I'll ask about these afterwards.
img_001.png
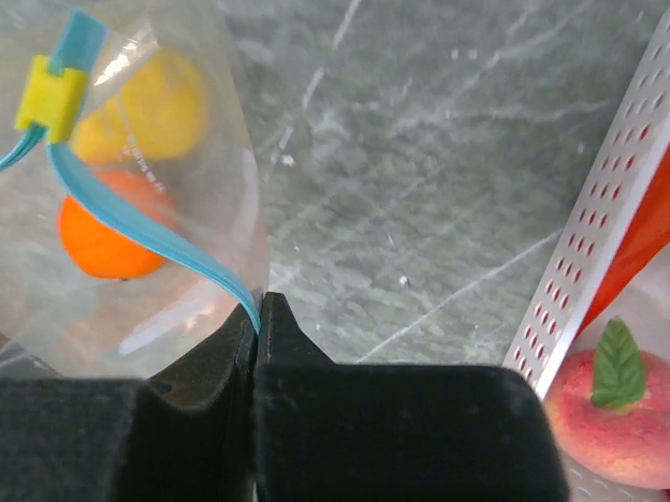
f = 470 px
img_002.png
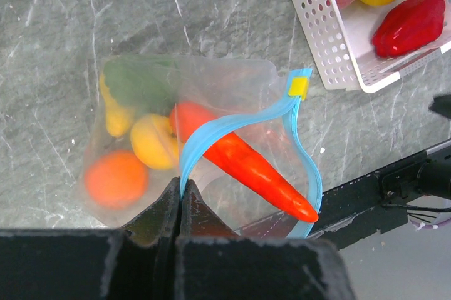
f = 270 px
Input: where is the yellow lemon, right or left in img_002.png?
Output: Left.
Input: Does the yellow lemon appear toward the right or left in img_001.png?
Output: Left.
